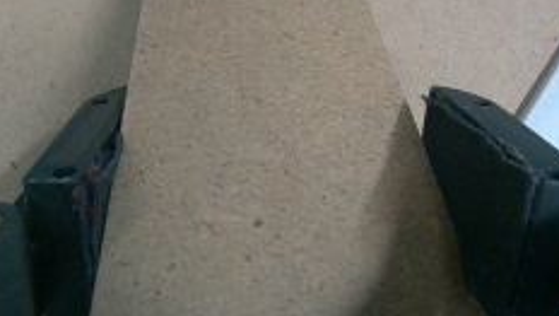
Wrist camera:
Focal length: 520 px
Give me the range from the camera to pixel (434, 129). Roughly 9 cm from the viewpoint.
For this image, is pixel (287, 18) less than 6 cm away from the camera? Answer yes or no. No.
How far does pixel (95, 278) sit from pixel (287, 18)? Roughly 6 cm in a straight line.
